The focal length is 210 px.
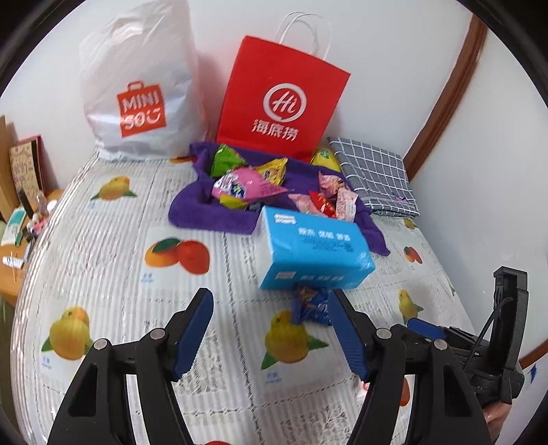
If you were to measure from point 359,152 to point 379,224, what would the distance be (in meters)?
0.226

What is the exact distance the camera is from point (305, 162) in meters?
0.456

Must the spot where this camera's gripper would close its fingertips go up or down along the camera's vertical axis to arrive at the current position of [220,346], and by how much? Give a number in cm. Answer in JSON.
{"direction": "down", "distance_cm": 7.4}

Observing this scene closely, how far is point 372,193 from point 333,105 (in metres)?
0.231

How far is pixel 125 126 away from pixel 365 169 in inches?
22.93

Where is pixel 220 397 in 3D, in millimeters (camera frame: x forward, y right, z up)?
(150, -46, -148)

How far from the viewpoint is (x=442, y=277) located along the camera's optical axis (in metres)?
0.401

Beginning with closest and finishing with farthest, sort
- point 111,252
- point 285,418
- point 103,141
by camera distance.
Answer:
point 285,418
point 111,252
point 103,141

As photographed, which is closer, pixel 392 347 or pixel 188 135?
pixel 392 347

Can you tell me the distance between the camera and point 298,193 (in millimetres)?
416

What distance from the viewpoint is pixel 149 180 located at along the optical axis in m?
0.308

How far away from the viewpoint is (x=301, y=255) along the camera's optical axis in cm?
22.7

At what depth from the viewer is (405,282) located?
0.345 meters

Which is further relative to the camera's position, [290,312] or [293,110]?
[293,110]

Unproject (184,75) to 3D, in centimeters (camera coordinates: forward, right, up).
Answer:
(24.1, -13.7, 25.8)

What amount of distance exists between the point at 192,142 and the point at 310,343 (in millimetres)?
390

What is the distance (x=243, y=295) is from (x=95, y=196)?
28.3cm

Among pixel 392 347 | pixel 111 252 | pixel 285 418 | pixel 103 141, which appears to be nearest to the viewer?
pixel 392 347

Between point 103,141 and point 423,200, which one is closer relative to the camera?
point 103,141

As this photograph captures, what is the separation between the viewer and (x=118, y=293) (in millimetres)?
180

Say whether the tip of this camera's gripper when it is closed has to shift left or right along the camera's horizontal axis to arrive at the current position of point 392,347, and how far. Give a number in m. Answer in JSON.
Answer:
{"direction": "right", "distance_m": 0.048}

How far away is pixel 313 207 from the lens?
1.138 ft

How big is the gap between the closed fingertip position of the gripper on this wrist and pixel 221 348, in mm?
105

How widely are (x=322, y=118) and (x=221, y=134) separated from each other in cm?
21.5

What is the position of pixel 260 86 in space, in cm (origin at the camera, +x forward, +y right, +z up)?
(31.5, -1.8, 27.8)

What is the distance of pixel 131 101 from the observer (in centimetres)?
24.2

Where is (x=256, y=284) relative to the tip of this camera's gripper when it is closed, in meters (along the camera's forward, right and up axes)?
(0.120, -0.017, -0.022)
